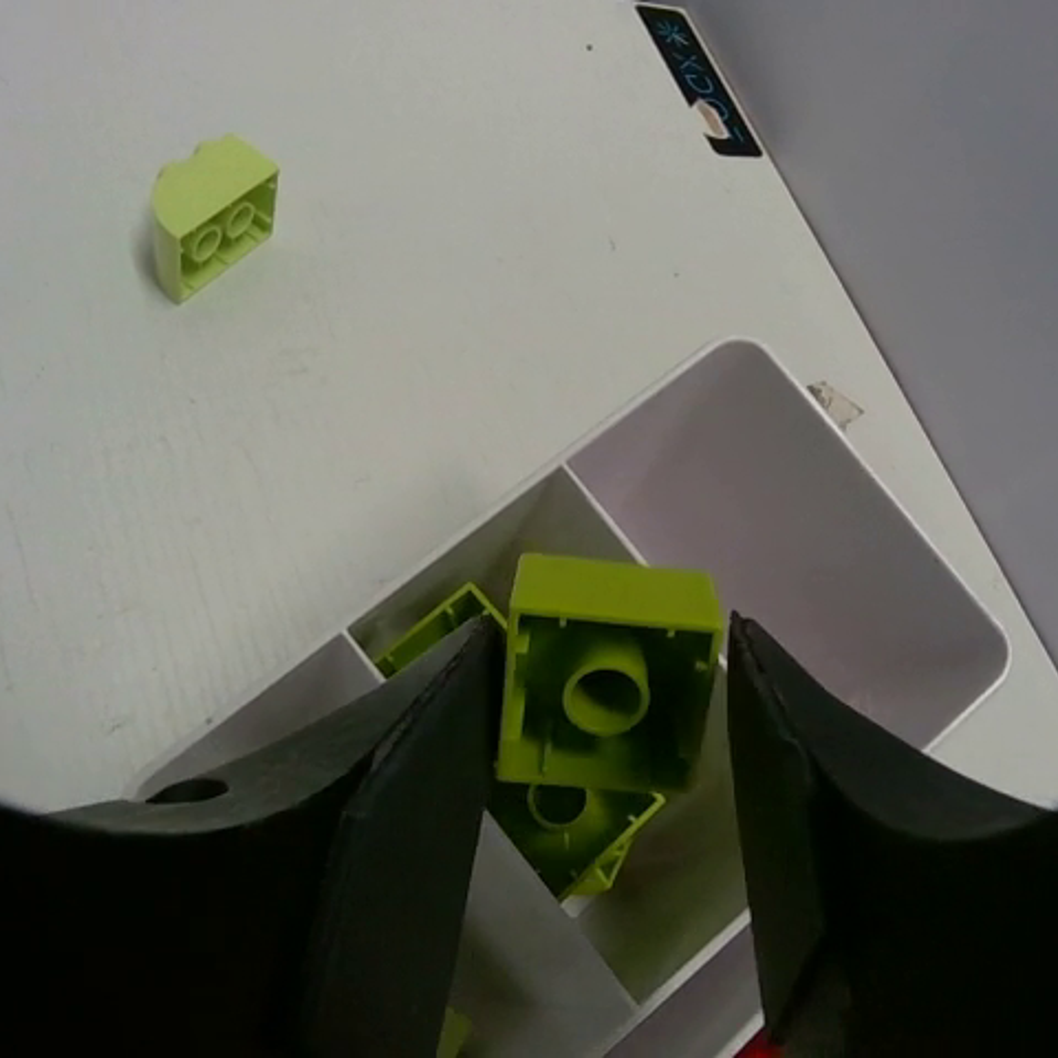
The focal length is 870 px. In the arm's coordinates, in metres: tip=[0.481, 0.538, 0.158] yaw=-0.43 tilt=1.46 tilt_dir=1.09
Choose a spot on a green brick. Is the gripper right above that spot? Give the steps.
Green brick: at (611, 640)
Where the gripper would land: (612, 637)
Error right in the image ≈ -0.003 m
Error up in the image ≈ -0.005 m
Image right, in the arm's axes = (cos(yaw), sin(yaw)) = (cos(-0.43), sin(-0.43)) = (0.909, -0.417)
Image up, in the arm's axes = (-sin(yaw), cos(yaw)) = (0.417, 0.909)
Move = error right × image right + error up × image up = -0.003 × (0.909, -0.417) + (-0.005) × (0.417, 0.909) = (-0.005, -0.003) m
Target = tip + move = (0.481, 0.538) + (-0.005, -0.003) = (0.476, 0.535) m
Distance to move = √((-0.005)² + (-0.003)²) = 0.006 m
Lined up (within 0.02 m)? 0.006 < 0.02, so yes
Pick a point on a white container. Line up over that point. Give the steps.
White container: at (724, 474)
Where the gripper would land: (612, 637)
Error right in the image ≈ 0.038 m
Error up in the image ≈ 0.063 m
Image right, in the arm's axes = (cos(yaw), sin(yaw)) = (cos(-0.43), sin(-0.43)) = (0.909, -0.417)
Image up, in the arm's axes = (-sin(yaw), cos(yaw)) = (0.417, 0.909)
Move = error right × image right + error up × image up = 0.038 × (0.909, -0.417) + 0.063 × (0.417, 0.909) = (0.061, 0.041) m
Target = tip + move = (0.481, 0.538) + (0.061, 0.041) = (0.542, 0.579) m
Distance to move = √(0.061² + 0.041²) = 0.073 m
Lined up already (within 0.02 m)? 0.073 ≥ 0.02, so no
